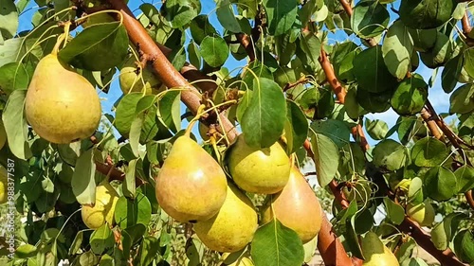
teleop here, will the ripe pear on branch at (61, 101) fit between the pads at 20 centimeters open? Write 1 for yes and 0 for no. 1
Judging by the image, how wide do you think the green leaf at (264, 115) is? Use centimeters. 4.1 centimeters
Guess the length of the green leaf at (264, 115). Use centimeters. 6.7 centimeters
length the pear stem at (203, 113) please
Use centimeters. 6.4 centimeters
